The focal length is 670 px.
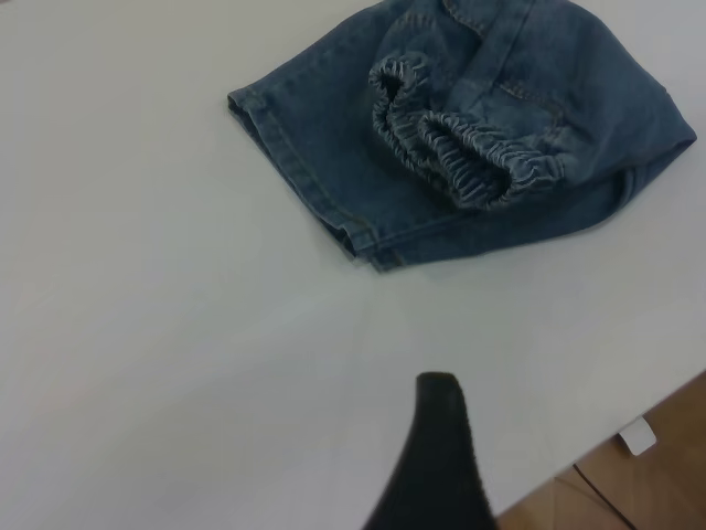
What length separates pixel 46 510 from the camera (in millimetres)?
372

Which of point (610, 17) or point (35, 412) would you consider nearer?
point (35, 412)

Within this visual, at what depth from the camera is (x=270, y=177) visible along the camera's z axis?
0.502 metres

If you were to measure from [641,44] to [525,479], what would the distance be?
1.345ft

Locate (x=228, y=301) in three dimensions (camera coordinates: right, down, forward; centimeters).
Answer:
(-8.6, 1.9, 44.2)

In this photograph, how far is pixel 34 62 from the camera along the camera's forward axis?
1.817 ft

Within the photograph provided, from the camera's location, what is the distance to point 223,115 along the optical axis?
0.531m

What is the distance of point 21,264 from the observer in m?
0.456

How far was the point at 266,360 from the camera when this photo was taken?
0.422m

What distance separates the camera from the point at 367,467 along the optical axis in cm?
39.2

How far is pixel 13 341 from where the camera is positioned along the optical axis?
1.393ft

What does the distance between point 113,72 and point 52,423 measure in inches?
11.50

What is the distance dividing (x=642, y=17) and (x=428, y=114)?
0.300 m

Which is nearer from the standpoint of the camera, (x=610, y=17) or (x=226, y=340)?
(x=226, y=340)

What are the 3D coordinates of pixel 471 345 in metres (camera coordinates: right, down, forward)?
(0.072, 0.047, 0.436)

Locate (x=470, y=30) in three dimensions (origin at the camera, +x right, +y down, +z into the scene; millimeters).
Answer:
(88, -194, 544)

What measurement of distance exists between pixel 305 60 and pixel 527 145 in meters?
0.210

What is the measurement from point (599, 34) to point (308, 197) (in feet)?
0.869

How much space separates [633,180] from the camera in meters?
0.494

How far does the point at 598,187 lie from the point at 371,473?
25.8 cm
